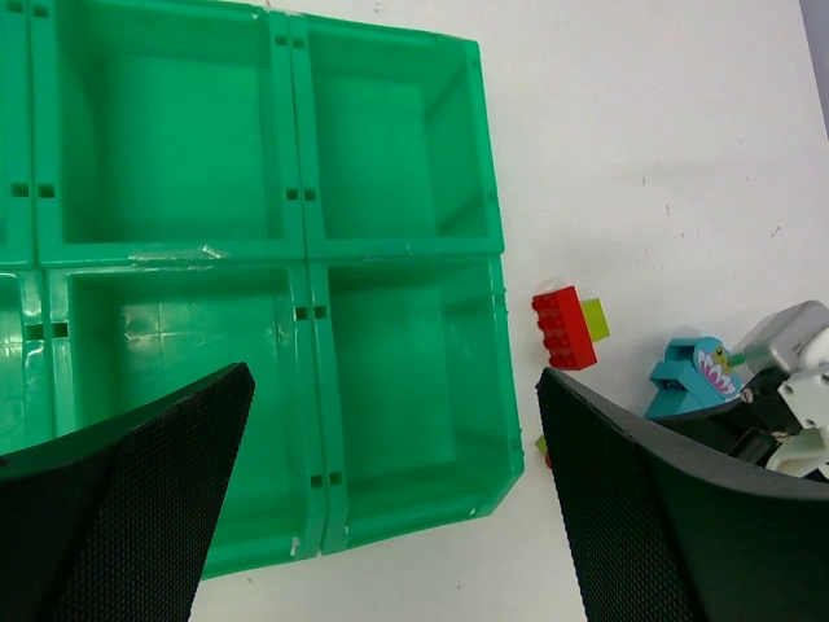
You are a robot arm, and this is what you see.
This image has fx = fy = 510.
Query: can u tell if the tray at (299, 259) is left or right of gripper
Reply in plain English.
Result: left
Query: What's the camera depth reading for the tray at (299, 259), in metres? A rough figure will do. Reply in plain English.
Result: Roughly 0.27 metres from the viewpoint.
